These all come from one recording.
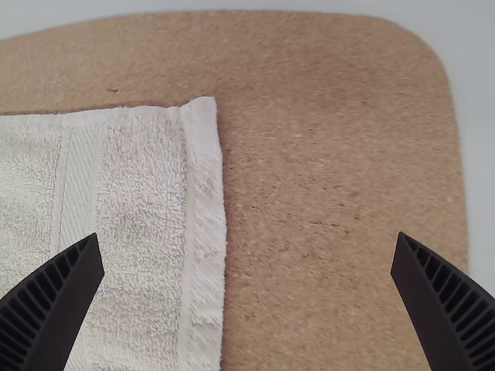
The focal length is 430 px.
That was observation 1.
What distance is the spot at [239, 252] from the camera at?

18.7 cm

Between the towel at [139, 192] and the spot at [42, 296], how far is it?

10.3 cm

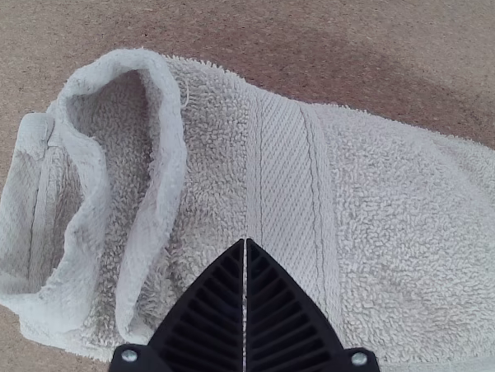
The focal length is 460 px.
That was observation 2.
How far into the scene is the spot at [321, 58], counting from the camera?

19.0 cm

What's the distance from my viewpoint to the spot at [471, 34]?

20.2 cm

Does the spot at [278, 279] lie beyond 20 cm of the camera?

no

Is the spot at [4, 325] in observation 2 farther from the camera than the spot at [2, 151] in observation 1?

no

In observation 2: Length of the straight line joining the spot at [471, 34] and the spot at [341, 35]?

7.9 cm

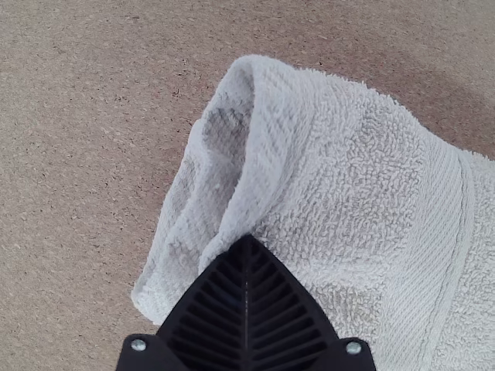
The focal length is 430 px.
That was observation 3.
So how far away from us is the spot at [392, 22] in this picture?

17.2 cm

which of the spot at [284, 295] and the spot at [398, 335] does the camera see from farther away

the spot at [398, 335]

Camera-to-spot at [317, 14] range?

16.7 cm

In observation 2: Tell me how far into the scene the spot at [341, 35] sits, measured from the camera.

19.2 cm

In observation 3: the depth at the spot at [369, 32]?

17.1 cm

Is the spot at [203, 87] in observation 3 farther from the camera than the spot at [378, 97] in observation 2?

no

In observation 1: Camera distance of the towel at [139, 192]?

19.6 cm

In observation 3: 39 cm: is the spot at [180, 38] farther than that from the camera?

no

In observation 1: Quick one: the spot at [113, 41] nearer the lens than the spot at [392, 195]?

no

